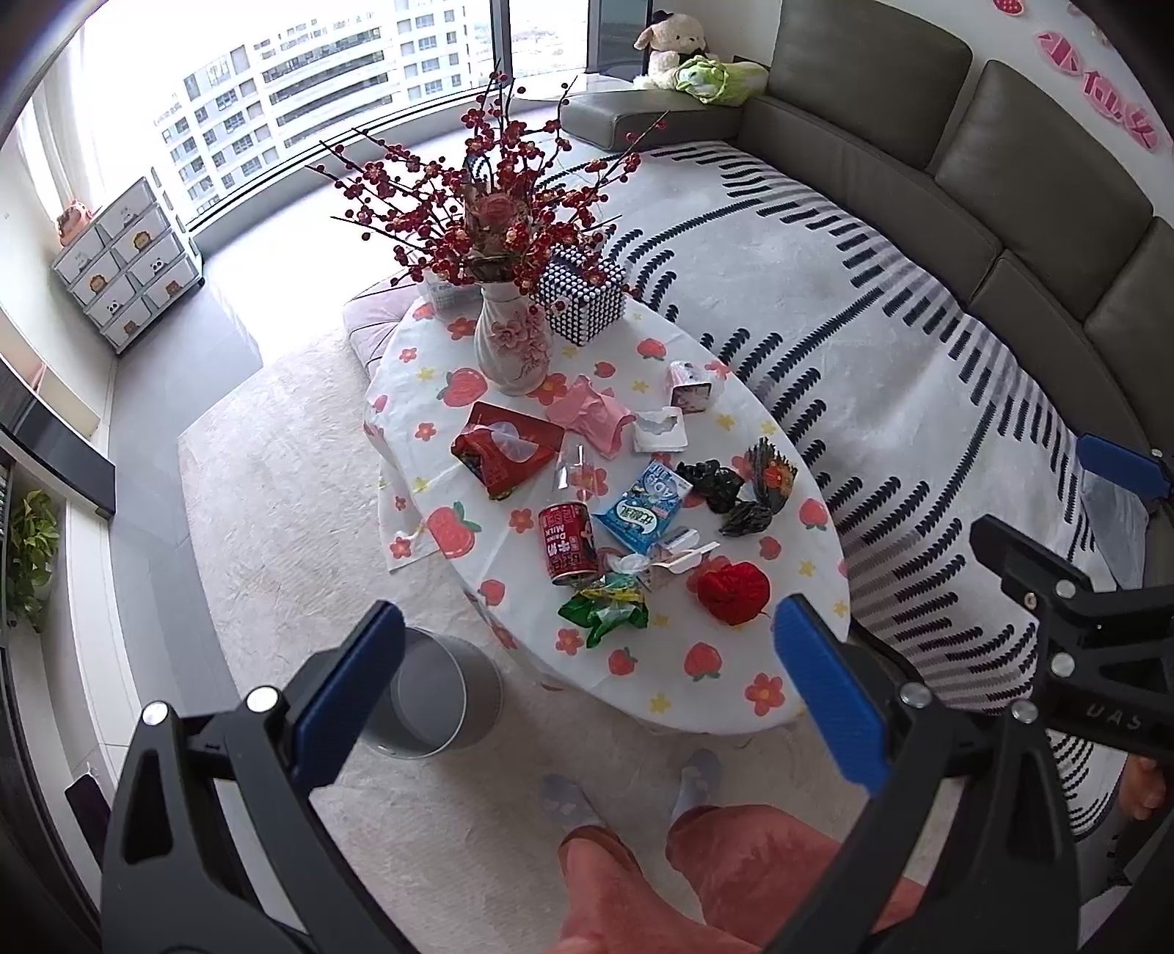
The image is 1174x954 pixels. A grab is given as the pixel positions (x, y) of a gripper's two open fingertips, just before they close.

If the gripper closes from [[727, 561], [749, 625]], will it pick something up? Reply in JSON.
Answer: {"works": true}

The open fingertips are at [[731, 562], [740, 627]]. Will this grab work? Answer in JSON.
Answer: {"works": true}

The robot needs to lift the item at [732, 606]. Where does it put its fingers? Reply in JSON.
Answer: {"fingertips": [[715, 566], [751, 625]]}

